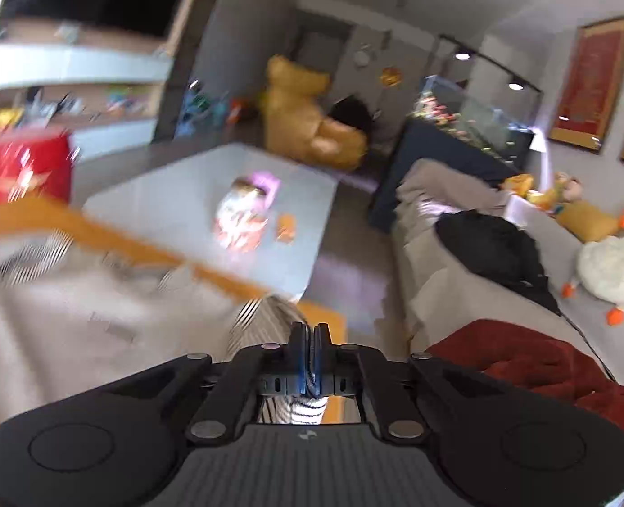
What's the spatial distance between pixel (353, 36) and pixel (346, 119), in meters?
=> 2.81 m
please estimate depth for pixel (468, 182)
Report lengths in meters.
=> 2.06 m
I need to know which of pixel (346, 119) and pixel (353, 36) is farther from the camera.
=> Pixel (353, 36)
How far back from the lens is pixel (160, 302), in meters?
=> 0.31 m
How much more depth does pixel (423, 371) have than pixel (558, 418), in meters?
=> 0.03 m
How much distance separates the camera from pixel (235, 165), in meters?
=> 1.34 m
